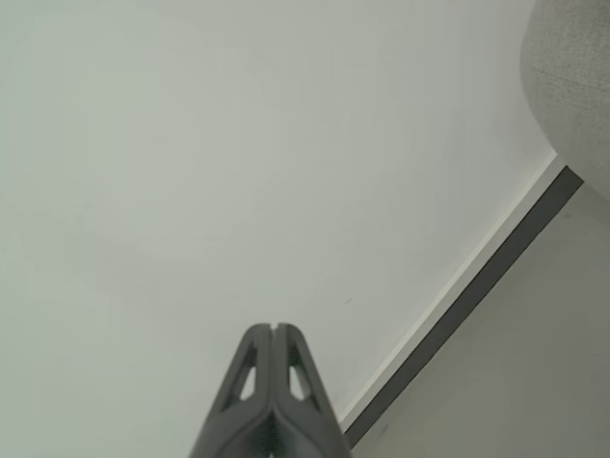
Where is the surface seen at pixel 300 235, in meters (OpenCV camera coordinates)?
(-0.008, 0.011, 0.653)

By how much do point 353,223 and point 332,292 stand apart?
11.4 cm

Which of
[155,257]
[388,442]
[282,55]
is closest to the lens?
[282,55]

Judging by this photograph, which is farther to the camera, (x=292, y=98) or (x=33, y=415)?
(x=33, y=415)

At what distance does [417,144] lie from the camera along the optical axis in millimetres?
616

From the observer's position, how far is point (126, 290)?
660mm

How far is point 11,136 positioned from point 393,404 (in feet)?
2.298

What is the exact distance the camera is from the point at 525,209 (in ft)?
2.180

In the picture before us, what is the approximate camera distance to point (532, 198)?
65.9cm

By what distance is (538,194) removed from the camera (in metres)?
0.657

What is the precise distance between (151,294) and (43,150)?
0.238 metres

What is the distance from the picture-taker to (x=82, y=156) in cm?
57.7

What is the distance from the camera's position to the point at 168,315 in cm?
68.5

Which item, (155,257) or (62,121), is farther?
(155,257)

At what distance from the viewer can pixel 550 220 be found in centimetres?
67.2

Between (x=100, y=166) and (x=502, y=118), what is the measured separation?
0.509 meters

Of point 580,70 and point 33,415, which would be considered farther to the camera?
point 33,415

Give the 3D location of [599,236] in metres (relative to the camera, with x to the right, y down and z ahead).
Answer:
(0.360, 0.010, 0.591)

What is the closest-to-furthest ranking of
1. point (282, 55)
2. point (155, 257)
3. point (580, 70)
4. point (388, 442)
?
point (580, 70) → point (282, 55) → point (155, 257) → point (388, 442)

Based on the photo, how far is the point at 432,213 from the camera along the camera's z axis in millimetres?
661

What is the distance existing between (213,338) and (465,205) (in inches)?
16.42

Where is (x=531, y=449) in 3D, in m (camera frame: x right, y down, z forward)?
(0.264, 0.258, 0.538)

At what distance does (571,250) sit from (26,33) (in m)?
0.704
